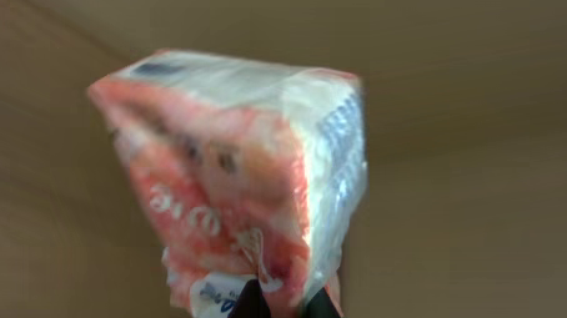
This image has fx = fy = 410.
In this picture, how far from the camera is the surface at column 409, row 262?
It's 0.458 meters away.
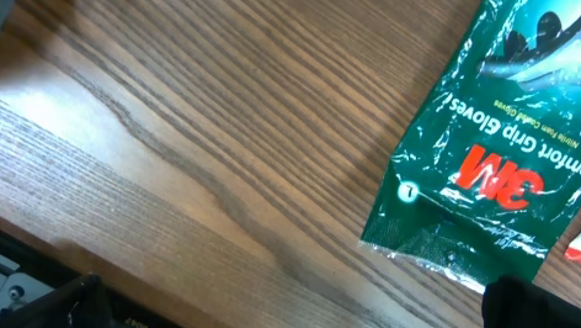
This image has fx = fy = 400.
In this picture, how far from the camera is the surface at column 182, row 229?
It's 0.287 meters away.
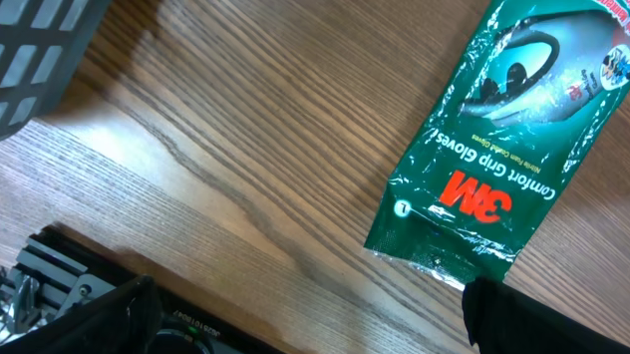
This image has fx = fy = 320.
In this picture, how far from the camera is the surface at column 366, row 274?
It's 0.298 meters away.
